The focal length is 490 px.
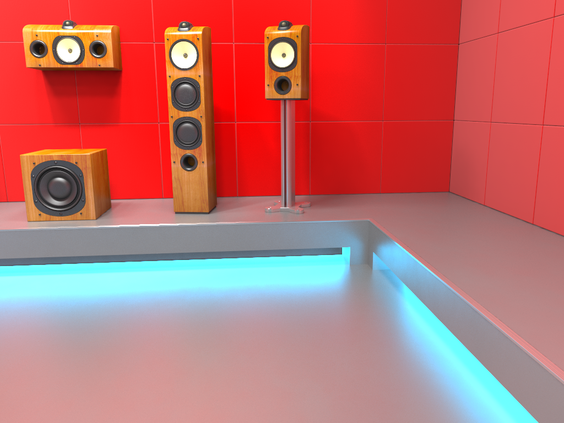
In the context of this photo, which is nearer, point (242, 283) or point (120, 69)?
point (242, 283)

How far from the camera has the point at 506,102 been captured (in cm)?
271

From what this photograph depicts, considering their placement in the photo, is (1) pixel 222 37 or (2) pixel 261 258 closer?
(2) pixel 261 258

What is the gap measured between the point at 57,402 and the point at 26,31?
2.24 meters

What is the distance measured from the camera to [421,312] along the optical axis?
2045 millimetres

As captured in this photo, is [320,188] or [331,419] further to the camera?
[320,188]

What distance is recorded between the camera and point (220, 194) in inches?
131

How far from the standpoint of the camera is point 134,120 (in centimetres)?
317

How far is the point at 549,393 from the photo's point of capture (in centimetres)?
112

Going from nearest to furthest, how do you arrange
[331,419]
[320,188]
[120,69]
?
[331,419], [120,69], [320,188]

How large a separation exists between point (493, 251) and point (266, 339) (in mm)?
1017

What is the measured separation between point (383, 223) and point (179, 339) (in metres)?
1.24

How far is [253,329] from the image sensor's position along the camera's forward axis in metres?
1.90

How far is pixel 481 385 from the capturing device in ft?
4.95

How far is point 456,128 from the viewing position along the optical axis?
3.33 metres

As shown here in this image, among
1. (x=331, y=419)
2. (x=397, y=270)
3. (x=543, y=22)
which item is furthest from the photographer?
(x=543, y=22)

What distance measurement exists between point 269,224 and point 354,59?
1361mm

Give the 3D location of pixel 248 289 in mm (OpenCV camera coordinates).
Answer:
(-161, 370, 2319)

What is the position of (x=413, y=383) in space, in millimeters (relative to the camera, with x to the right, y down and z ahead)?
(411, 535, 1522)

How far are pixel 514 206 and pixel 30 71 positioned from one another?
299 cm

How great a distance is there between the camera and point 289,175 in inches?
111

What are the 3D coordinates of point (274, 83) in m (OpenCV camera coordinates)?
(-0.04, -0.70, 2.68)

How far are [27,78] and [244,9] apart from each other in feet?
4.67
